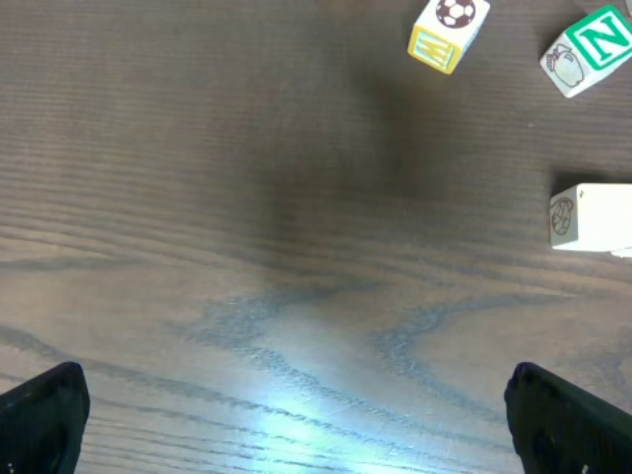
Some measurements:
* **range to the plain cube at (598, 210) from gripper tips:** 0.193 m
